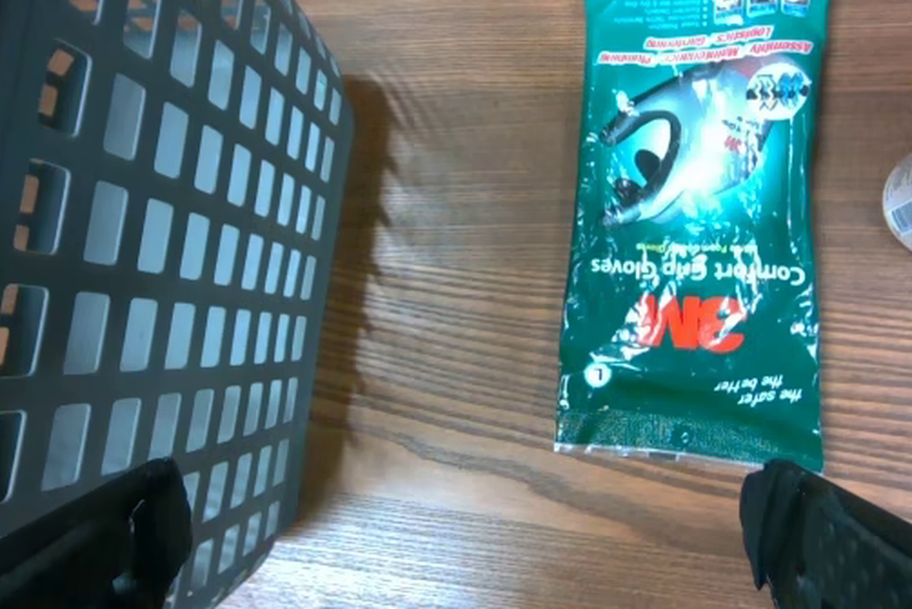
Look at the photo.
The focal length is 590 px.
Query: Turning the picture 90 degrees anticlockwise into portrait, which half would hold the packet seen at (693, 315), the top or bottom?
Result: Top.
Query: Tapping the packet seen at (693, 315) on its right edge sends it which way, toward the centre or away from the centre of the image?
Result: Toward the centre.
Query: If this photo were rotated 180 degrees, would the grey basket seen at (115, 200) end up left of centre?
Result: No.
